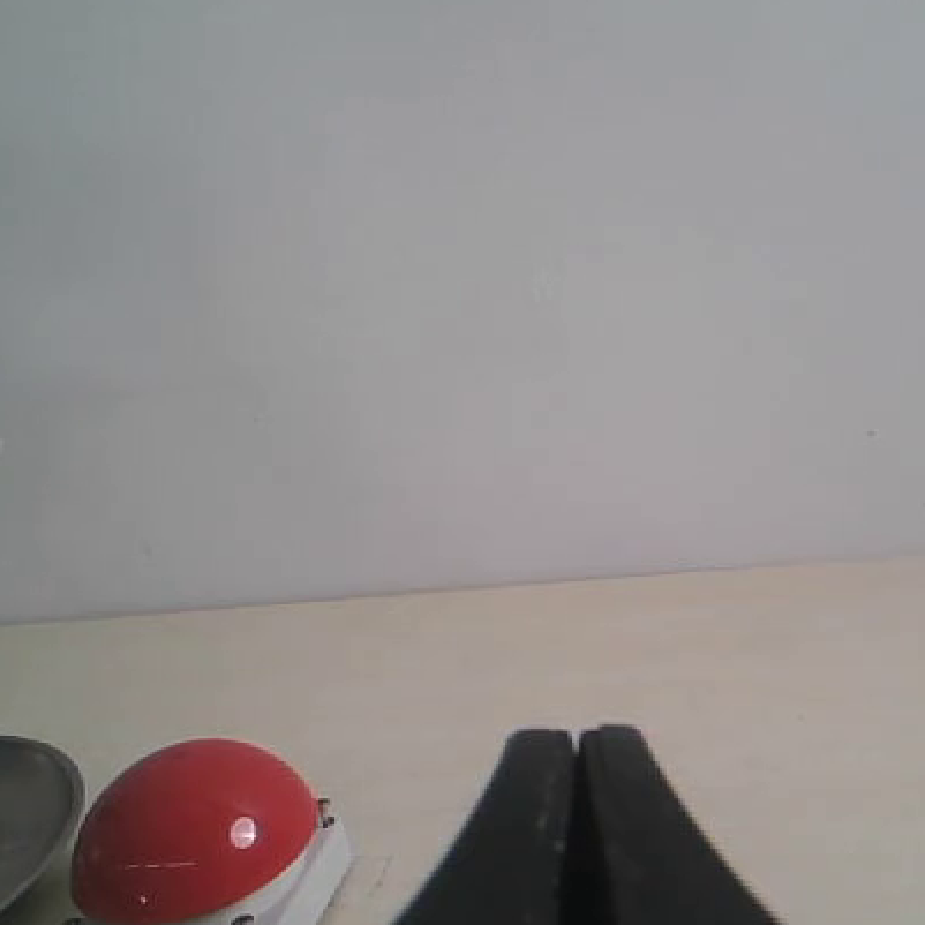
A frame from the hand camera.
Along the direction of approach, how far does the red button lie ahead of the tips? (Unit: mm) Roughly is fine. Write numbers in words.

two hundred forty-seven millimetres

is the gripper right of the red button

yes

